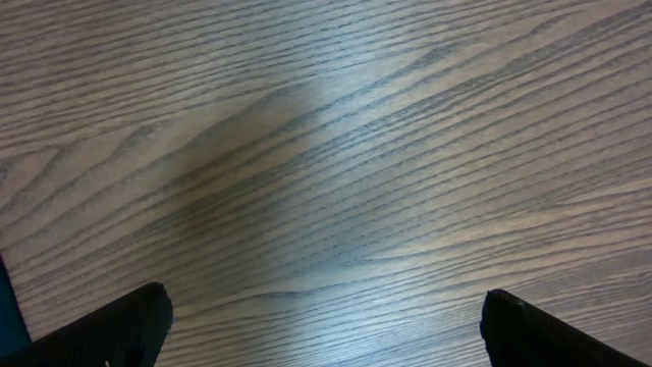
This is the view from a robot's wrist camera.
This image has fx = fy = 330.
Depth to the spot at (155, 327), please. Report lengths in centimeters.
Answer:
It's about 8.8 cm away.
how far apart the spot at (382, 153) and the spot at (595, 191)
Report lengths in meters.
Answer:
It comes to 0.154 m.
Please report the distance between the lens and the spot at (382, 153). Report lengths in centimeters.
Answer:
21.0 cm from the camera.
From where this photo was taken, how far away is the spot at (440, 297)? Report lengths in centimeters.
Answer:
Maybe 23.4 cm.
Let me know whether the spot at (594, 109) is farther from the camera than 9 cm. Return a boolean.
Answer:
True
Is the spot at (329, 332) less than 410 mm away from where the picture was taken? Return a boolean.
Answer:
True
